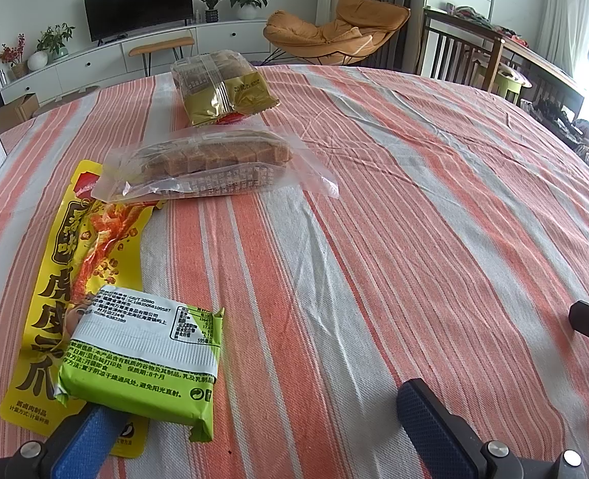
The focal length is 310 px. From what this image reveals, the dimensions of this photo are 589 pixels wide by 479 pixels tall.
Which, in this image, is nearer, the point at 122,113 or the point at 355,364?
the point at 355,364

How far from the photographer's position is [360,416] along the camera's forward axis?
9.5cm

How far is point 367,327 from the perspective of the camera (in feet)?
0.389

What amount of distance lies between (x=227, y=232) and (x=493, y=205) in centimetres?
17.9

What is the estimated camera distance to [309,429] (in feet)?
0.298

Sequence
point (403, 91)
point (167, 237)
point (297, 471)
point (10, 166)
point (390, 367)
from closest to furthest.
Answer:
1. point (297, 471)
2. point (390, 367)
3. point (167, 237)
4. point (10, 166)
5. point (403, 91)

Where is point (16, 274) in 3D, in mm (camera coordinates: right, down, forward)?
(-158, 13, 125)

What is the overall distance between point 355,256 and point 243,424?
88 millimetres

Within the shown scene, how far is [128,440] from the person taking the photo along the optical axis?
0.082m

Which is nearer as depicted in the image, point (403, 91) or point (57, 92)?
point (403, 91)

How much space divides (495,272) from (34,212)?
291 mm

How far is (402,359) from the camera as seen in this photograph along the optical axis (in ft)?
0.358

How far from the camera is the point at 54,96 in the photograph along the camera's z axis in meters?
1.760

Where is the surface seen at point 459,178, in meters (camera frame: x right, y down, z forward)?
(0.122, -0.049, 0.205)

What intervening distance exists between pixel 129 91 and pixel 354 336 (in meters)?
0.381

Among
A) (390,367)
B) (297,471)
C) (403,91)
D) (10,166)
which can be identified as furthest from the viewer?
(403,91)

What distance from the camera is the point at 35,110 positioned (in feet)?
5.591

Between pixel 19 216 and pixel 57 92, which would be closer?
pixel 19 216

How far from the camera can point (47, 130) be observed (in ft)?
0.856

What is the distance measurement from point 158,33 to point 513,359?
101.38 inches

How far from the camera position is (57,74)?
1661 millimetres

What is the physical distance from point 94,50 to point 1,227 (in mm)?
2454

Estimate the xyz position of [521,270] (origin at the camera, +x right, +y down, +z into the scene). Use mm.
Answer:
(134, 12, 146)
